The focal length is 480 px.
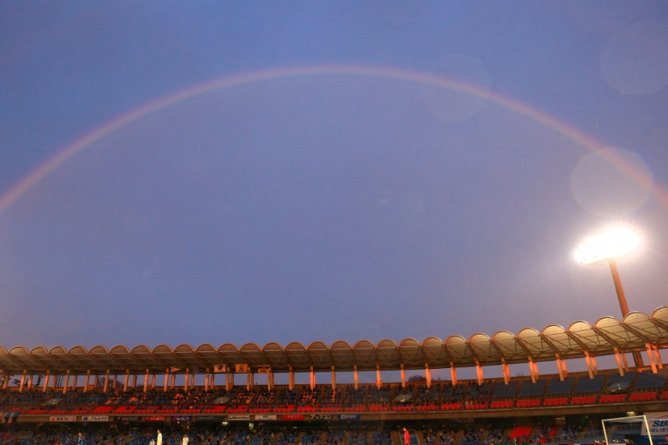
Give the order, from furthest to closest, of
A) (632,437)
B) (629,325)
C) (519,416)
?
(519,416) → (629,325) → (632,437)

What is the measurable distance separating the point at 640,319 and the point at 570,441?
1337cm

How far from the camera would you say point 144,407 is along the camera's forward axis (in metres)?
60.7

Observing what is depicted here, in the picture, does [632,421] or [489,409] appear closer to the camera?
[632,421]

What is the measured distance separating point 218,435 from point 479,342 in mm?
34320

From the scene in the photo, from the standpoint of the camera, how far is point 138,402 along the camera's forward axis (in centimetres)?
6239

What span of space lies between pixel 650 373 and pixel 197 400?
5323cm

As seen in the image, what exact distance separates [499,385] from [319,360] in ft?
74.3

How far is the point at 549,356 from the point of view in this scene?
58.4 metres

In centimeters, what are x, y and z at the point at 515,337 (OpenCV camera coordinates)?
(1982, 1247, 5382)

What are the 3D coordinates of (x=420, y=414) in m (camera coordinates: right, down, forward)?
(10.00, 22.33, 57.46)

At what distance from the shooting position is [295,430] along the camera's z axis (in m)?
61.9

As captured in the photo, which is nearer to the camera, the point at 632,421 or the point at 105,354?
the point at 632,421

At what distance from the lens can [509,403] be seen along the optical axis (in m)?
56.4

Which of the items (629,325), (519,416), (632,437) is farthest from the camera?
(519,416)

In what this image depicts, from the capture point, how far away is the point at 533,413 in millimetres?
54311

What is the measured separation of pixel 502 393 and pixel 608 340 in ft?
44.9

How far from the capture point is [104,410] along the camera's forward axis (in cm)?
6040

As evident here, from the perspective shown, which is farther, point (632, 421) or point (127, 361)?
point (127, 361)

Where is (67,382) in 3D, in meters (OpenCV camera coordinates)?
(-37.89, 22.71, 67.82)

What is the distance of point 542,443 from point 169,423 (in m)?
44.8

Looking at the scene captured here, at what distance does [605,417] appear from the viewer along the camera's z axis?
53.3m

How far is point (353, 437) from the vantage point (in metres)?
57.8
